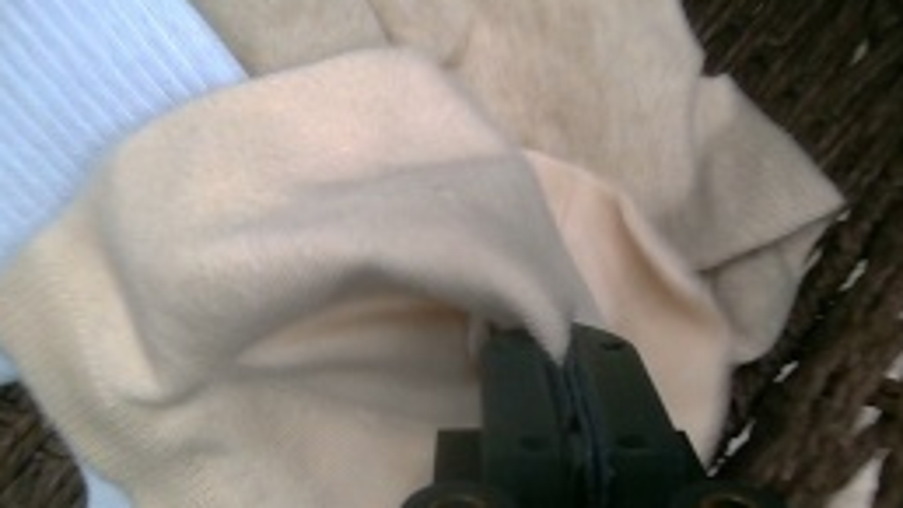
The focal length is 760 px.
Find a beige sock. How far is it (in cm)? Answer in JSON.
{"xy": [229, 317], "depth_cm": 11.4}
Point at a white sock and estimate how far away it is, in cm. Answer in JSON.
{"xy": [68, 47], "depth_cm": 12.2}
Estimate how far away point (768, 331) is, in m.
0.177
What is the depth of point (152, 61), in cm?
12.5
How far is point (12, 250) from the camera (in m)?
0.129
